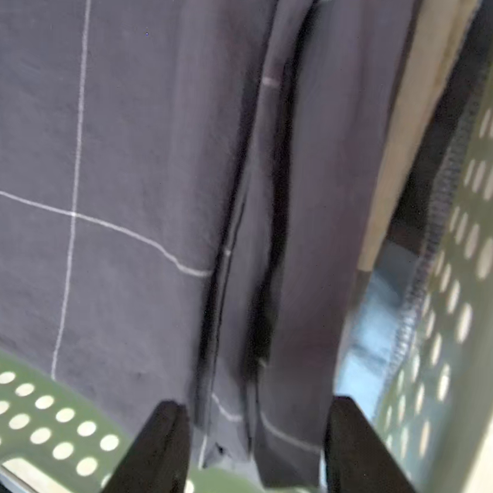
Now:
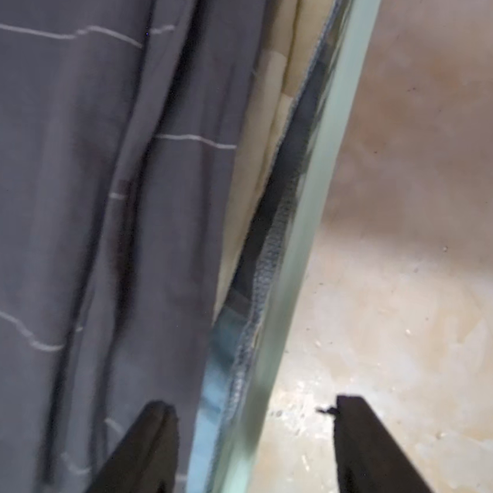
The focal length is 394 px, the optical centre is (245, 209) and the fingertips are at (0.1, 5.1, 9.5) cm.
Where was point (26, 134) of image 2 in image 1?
[159, 31]
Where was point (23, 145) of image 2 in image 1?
[157, 44]
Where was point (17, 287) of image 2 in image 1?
[157, 207]
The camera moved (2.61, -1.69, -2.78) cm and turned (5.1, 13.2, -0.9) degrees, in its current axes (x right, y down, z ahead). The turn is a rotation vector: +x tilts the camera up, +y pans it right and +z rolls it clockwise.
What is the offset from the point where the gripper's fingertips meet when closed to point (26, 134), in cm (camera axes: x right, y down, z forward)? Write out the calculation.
Same point in image 1: (159, 31)
Lens distortion: small
Corrected for the turn = (159, 31) rotated by (-5.1, -13.2, 0.9) degrees = (65, 58)
Shift in y = 58 − 134 = -76 px
Pixels from centre = 58 − 209 = -151 px
Depth = (focal length × move down − pixels from centre × move ahead) / shift = (394 × (-1.69) − (-151) × (-2.78)) / (-76) = (-665.86 − 419.78) / (-76) = -1085.64 / (-76) = 14.3 cm
Right of the camera ≈ -8.0 cm
Down from the camera ≈ -2.5 cm
Offset = (right, down, depth) − fingertips = (-8.0, -2.5, 14.3) − (0.1, 5.1, 9.5) = (-8.1, -7.6, 4.8) cm
Is that point where the fingertips would close? no
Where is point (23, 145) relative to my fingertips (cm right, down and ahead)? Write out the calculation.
Same point in image 1: (157, 44)
Lens distortion: small
Corrected for the turn = (157, 44) rotated by (-5.1, -13.2, 0.9) degrees = (62, 70)
Shift in y = 70 − 145 = -75 px
Pixels from centre = 70 − 209 = -139 px
Depth = (focal length × move down − pixels from centre × move ahead) / shift = (394 × (-1.69) − (-139) × (-2.78)) / (-75) = (-665.86 − 386.42) / (-75) = -1052.28 / (-75) = 14.0 cm
Right of the camera ≈ -7.9 cm
Down from the camera ≈ -2.1 cm
Offset = (right, down, depth) − fingertips = (-7.9, -2.1, 14.0) − (0.1, 5.1, 9.5) = (-8.0, -7.2, 4.5) cm
Is that point where the fingertips would close? no
